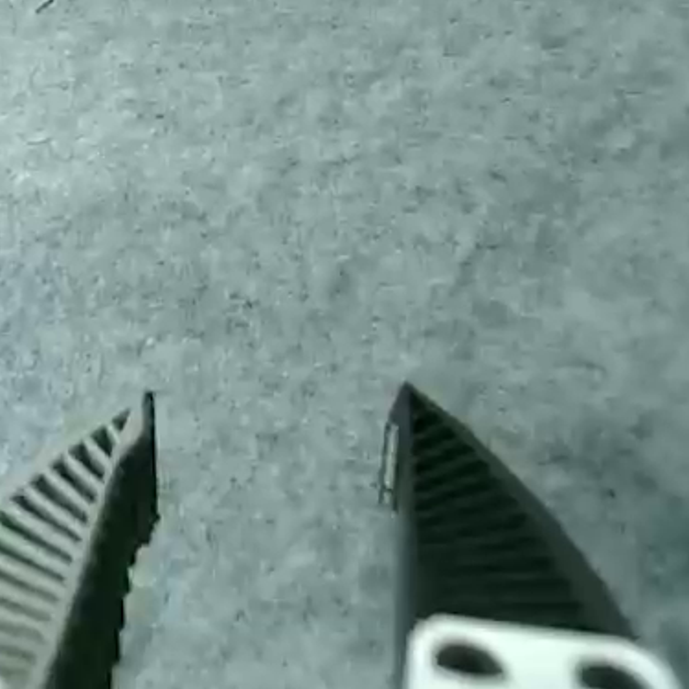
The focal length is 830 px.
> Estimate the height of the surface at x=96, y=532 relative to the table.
Its height is 90 millimetres.
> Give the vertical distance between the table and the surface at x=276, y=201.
It's 0 millimetres up.
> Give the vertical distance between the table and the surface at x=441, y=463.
Its height is 69 millimetres.
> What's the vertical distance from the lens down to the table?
The camera is at 176 millimetres.
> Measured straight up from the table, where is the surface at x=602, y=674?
It's 86 millimetres up.
